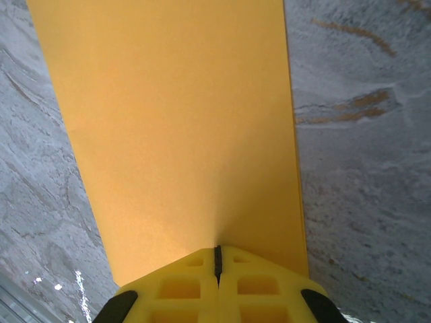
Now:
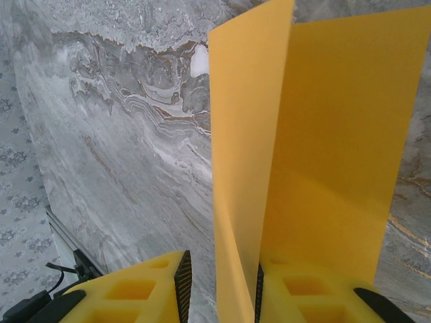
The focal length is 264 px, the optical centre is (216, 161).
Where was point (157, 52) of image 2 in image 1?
out of view
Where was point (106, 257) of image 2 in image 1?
out of view
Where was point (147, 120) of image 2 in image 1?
out of view
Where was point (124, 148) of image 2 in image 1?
out of view
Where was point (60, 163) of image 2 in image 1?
out of view
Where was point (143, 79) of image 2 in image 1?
out of view
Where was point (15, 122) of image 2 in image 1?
out of view
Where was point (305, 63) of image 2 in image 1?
out of view
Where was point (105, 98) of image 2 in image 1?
out of view
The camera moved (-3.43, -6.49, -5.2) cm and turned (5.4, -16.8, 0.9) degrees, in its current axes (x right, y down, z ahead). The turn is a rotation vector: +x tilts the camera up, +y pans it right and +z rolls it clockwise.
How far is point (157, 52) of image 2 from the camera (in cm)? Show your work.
In image 1: out of view, so can't triangulate
Depth ≈ 17.2 cm
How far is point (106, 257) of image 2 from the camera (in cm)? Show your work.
In image 1: out of view, so can't triangulate
Depth ≈ 38.7 cm
